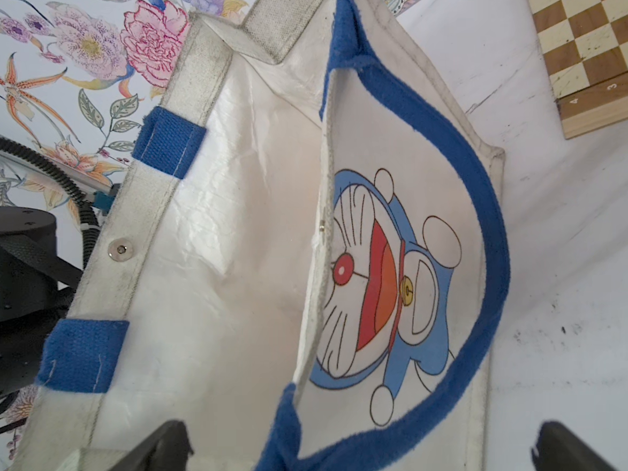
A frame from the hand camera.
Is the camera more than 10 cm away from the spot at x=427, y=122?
Yes.

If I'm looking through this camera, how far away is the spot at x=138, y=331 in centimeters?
24.5 cm.

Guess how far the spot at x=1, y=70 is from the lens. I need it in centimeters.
71.2 cm.

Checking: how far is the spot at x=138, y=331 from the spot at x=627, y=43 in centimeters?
40.5 cm.

